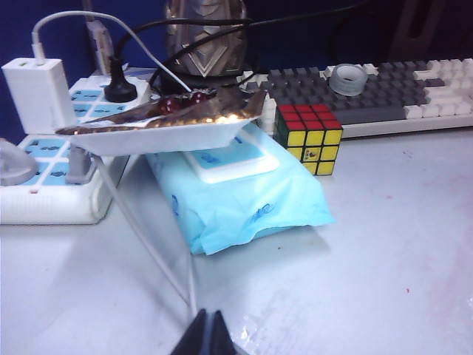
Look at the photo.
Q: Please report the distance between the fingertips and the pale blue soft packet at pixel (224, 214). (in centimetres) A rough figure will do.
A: roughly 14 cm
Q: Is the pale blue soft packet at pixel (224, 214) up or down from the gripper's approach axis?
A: down
